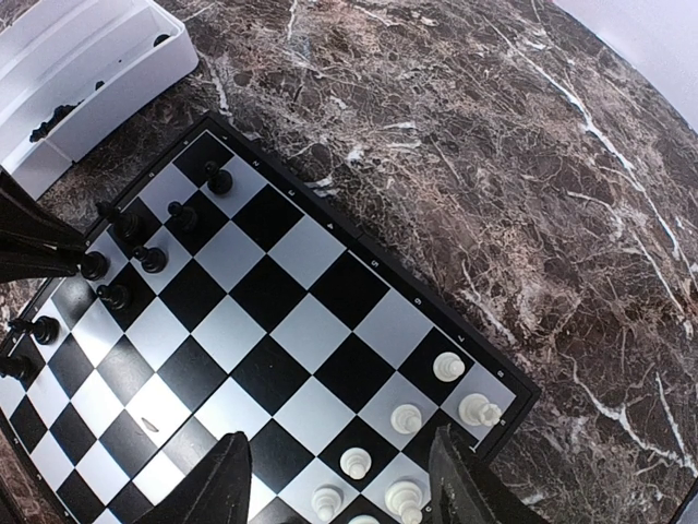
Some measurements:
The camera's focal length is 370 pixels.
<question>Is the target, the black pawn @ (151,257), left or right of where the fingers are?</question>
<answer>Left.</answer>
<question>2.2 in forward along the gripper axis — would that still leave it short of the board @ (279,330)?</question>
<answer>Yes.</answer>
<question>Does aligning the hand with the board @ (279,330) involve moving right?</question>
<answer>No.</answer>
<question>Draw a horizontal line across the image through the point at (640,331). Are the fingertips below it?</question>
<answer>Yes.</answer>
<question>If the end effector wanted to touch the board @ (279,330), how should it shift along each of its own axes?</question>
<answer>0.033 m to the left / 0.030 m down / 0.101 m forward.</answer>
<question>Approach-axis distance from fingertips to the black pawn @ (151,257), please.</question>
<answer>Roughly 0.119 m.</answer>
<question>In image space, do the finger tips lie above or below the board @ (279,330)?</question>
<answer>Below.</answer>
